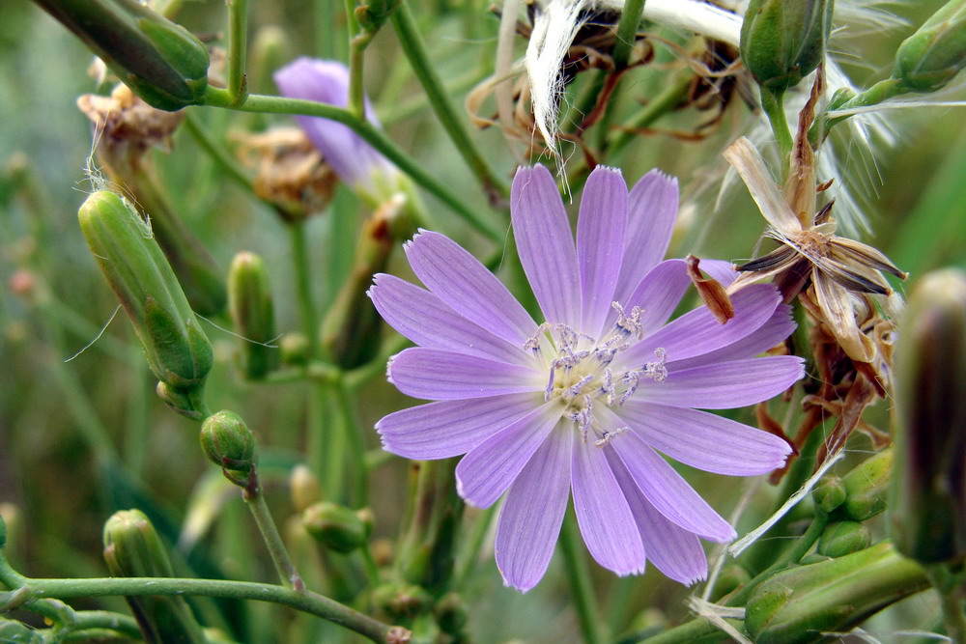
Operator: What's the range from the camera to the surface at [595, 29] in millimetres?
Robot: 104mm
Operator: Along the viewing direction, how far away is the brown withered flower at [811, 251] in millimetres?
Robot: 91mm
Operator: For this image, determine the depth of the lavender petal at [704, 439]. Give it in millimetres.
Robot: 96mm
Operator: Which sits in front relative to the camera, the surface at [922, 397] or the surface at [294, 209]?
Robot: the surface at [922, 397]
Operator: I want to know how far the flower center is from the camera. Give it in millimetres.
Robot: 105mm
